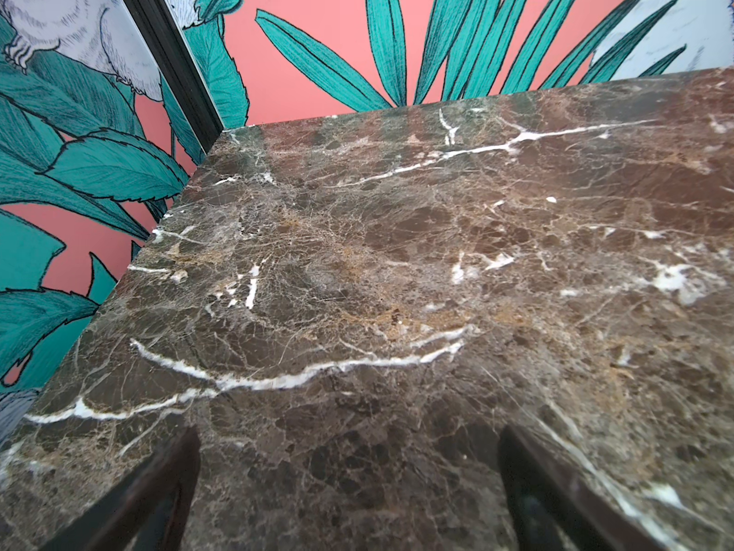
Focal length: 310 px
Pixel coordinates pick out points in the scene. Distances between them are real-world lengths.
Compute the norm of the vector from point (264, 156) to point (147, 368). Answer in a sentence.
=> The distance is about 9.4 in.
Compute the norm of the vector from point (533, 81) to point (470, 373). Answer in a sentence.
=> The distance is about 14.0 in.
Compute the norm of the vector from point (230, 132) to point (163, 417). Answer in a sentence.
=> The distance is about 13.4 in.
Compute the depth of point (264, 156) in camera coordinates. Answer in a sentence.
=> It's about 13.6 in away.
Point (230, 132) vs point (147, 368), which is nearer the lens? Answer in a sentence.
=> Pretty sure it's point (147, 368).
